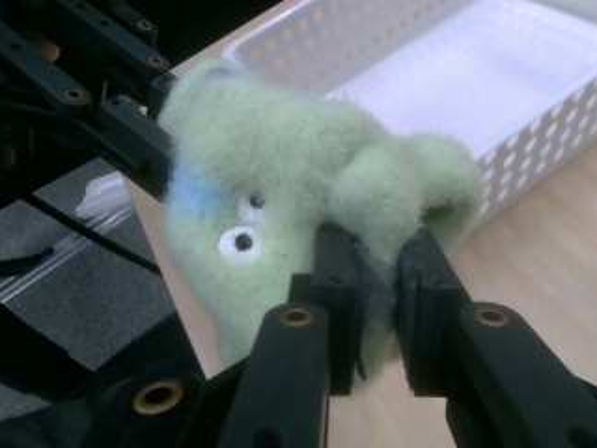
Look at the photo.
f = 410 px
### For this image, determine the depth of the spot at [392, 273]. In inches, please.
3.5

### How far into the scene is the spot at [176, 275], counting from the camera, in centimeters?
31.0

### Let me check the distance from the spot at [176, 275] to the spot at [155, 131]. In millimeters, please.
188

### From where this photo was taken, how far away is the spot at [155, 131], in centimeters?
14.0

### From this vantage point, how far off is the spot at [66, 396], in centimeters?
48.7

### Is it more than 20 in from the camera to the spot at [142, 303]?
Yep.

